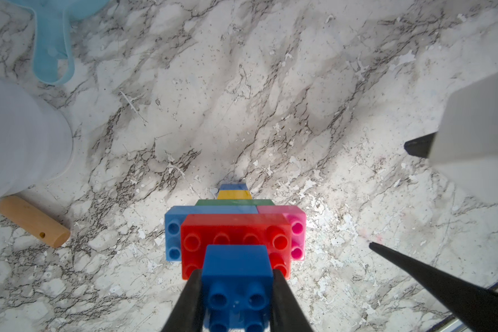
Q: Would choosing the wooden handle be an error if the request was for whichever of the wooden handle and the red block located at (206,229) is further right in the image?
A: yes
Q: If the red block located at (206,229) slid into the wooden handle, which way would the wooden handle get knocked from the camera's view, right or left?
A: left
